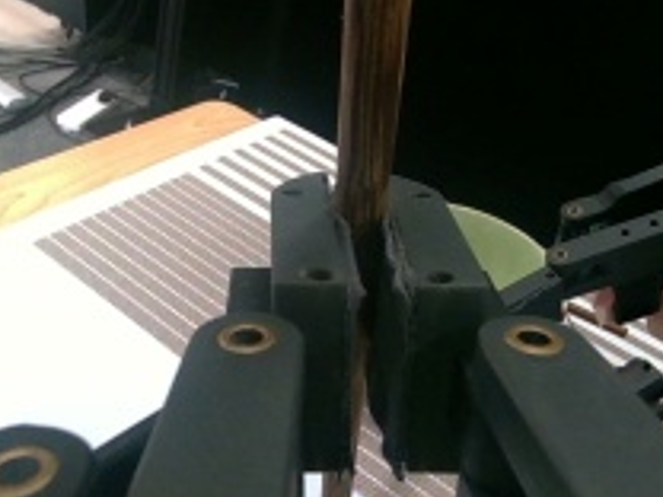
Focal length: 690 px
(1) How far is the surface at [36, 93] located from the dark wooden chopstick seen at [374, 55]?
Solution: 78.7 inches.
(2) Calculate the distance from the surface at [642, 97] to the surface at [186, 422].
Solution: 50.2 inches.
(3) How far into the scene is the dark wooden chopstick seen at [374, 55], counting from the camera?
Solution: 3.2 inches.
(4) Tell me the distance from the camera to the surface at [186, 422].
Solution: 2.4 inches.
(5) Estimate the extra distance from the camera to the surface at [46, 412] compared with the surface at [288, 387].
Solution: 11.3 inches.
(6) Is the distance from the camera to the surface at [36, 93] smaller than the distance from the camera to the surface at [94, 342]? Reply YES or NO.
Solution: NO.
